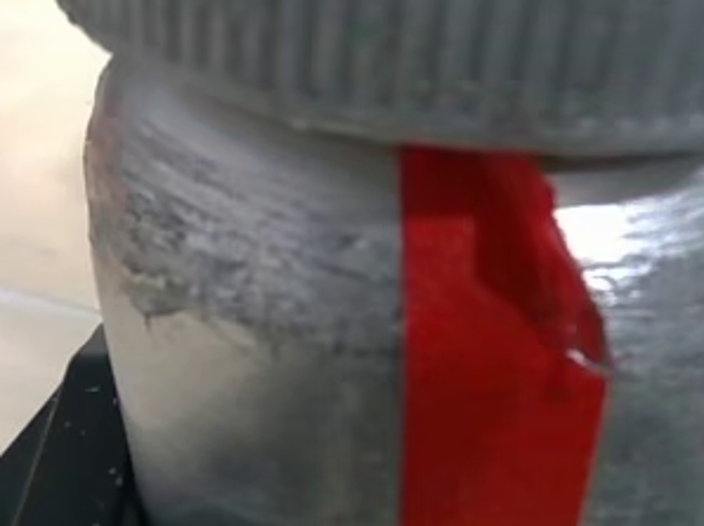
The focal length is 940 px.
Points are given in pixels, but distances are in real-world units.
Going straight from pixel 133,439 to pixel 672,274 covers 3.6 cm.
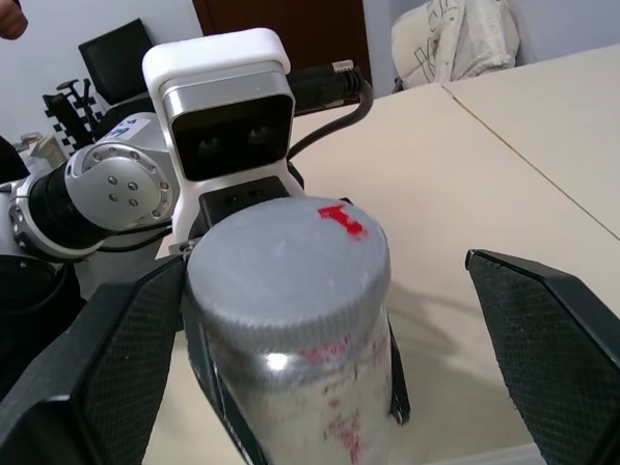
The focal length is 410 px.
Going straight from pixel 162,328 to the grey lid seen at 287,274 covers 2.7 cm.
